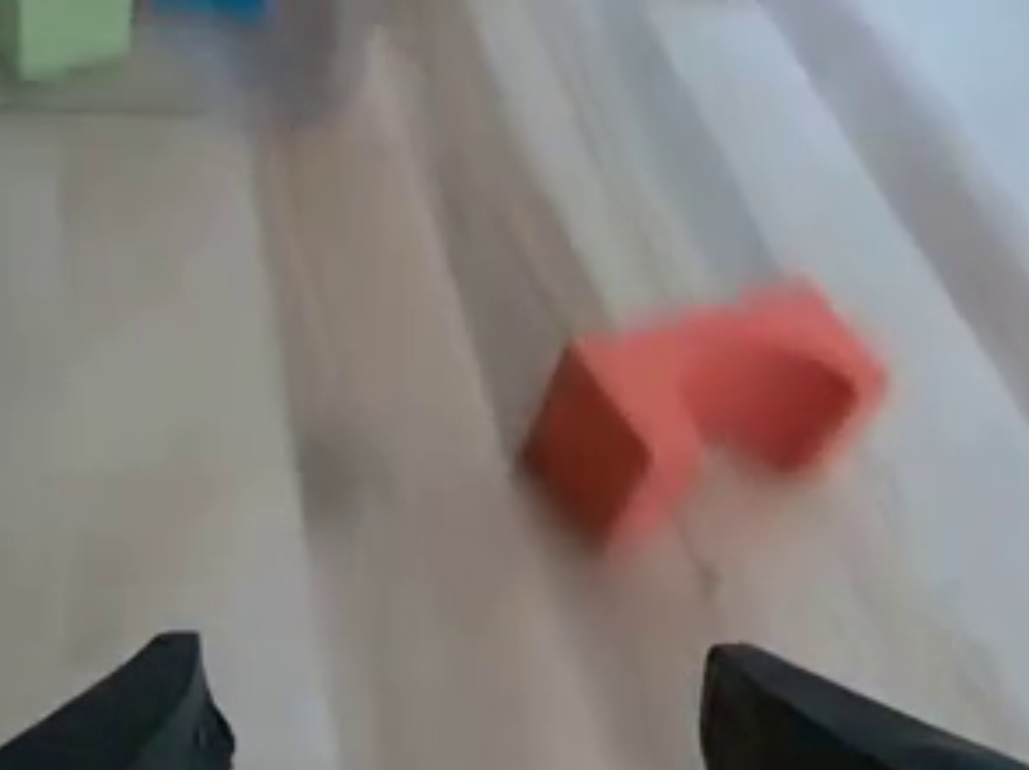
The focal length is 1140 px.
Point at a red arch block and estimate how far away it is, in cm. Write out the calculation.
Position in the image: (754, 379)
Edges: (530, 468), (858, 338)
Apparent span = sqrt((858 - 530)^2 + (468 - 338)^2) = 353 px
Physical span: about 6.9 cm
Depth = focal length * physical span / apparent span = 1140 * 6.9 / 353 = 22.3 cm
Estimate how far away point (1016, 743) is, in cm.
20.7
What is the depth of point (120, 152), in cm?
26.2
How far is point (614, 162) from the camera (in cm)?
29.3
